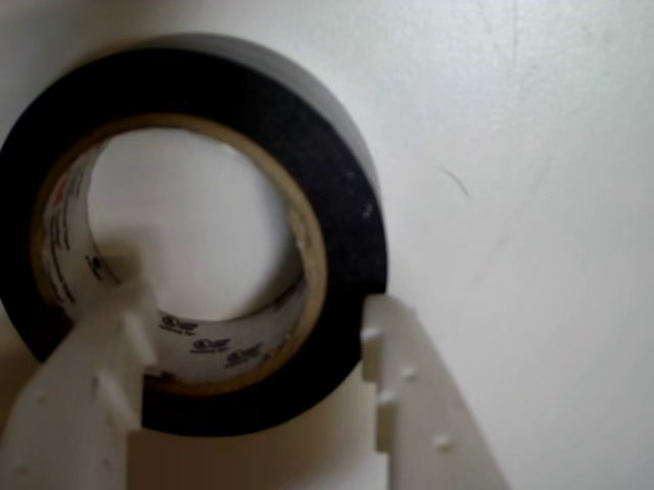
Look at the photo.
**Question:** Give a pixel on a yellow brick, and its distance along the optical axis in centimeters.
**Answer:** I can't answer that: there isn't a yellow brick in the photo.

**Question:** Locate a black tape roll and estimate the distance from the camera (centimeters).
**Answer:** x=337, y=184, 9.0 cm

